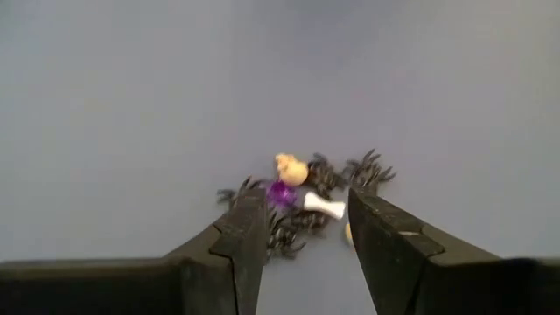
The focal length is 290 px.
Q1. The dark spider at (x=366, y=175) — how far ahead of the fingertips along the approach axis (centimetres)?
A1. 7.0 centimetres

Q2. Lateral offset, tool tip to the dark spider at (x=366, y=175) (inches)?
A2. right by 1.7 inches

